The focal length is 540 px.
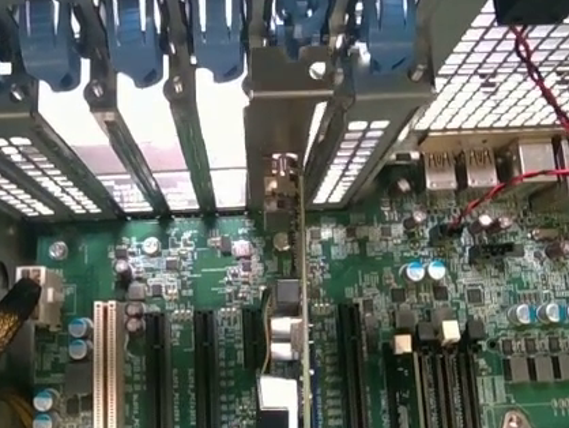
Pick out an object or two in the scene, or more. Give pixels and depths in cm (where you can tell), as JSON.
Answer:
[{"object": "gpu", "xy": [282, 325]}, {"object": "motherboard", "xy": [173, 270], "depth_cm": 23.3}]

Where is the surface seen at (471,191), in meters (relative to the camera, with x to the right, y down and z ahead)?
(0.081, -0.009, 0.243)

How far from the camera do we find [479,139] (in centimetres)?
22.9

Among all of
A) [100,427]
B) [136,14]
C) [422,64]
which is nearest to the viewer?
[136,14]

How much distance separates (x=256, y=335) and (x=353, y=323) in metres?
0.04

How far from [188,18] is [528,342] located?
0.642 ft

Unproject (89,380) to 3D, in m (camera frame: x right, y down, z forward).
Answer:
(-0.082, 0.070, 0.214)

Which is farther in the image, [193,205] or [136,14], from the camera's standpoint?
[193,205]

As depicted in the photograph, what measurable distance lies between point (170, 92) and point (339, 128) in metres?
0.05

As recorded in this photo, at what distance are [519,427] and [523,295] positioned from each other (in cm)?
5.6

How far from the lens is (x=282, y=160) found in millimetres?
179

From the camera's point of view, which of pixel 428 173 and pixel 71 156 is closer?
pixel 71 156

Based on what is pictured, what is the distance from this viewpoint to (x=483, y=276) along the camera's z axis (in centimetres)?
24.3

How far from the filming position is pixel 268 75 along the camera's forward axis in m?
0.14

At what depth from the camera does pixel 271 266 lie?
0.24 metres

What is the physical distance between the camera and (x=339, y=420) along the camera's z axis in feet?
0.73

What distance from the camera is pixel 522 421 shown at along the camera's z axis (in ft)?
0.75

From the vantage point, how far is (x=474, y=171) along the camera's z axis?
239 mm
